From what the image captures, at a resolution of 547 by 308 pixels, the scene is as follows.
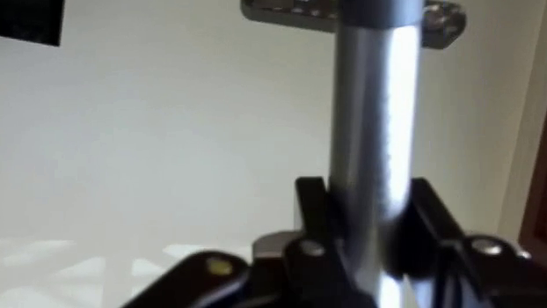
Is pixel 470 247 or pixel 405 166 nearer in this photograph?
pixel 470 247

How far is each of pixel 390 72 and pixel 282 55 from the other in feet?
5.66

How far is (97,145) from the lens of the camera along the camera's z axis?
1917mm

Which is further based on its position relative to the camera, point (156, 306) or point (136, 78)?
point (136, 78)

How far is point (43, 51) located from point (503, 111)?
4.455 ft

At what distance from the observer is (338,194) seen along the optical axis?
6.06 inches

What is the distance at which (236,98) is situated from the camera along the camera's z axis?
1.88m

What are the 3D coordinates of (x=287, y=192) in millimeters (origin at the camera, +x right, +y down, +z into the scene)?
(39, 114, 1942)

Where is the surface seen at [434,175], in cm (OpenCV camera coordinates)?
(48.3, 6.4, 196.1)

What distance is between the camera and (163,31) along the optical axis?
1.83 metres

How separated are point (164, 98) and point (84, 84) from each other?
239 millimetres

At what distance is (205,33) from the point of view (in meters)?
1.83

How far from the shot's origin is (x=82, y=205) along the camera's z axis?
1.96 metres

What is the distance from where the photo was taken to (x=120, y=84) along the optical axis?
6.144 feet

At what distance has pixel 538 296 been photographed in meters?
0.11

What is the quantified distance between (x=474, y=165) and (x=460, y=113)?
0.531 feet

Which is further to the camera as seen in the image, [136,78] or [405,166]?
[136,78]

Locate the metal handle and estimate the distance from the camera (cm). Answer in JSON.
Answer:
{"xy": [376, 90], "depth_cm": 14.5}
